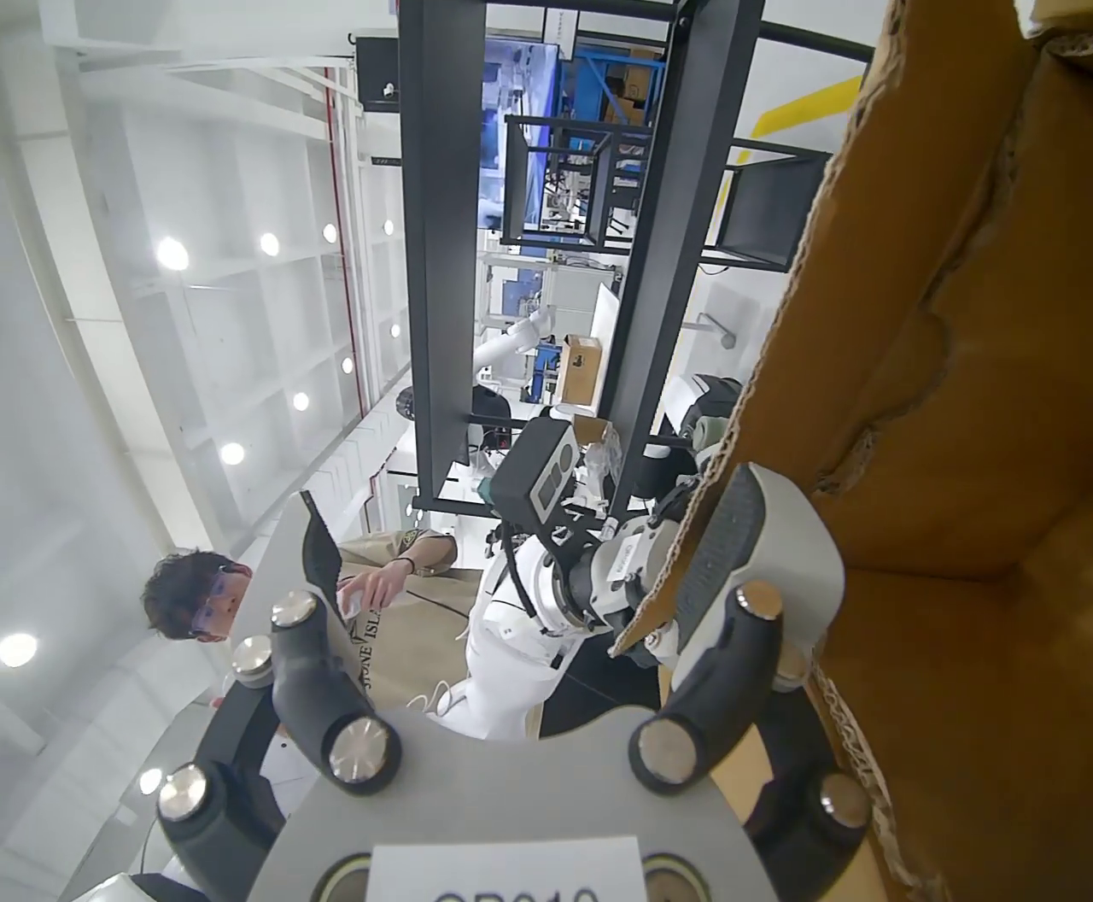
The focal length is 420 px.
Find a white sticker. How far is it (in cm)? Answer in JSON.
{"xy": [567, 869], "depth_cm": 4.7}
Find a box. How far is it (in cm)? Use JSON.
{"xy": [927, 658], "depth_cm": 17.8}
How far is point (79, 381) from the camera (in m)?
2.50
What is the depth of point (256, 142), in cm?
329.7
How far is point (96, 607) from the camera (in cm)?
276.9
